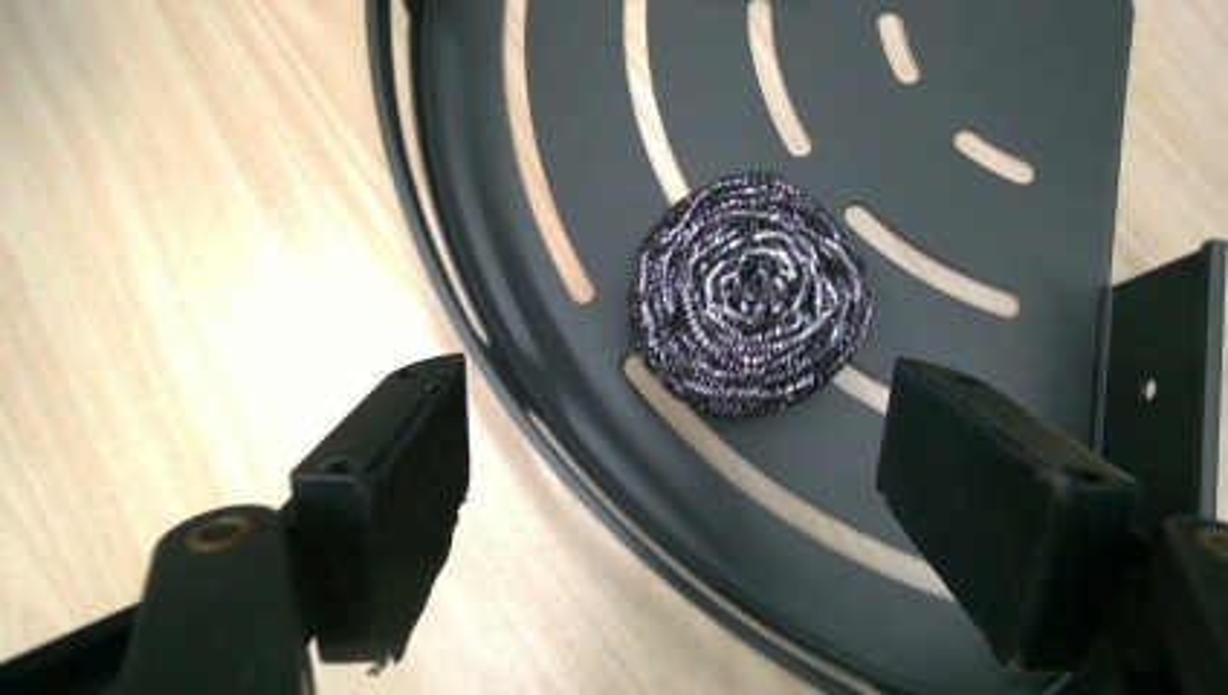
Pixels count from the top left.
Input: Give the depth of the dark fan-shaped slotted tray relative to the camera. Use centimetres.
Output: About 19.3 cm
Input: Would you mind estimating how wide the round steel-wool scourer is (centimetres)?
Output: About 5.8 cm
Input: What is the distance between the round steel-wool scourer seen at [748, 296] and the dark fan-shaped slotted tray seen at [1020, 59], measured point to point (centimetres)?
Output: About 13.0 cm
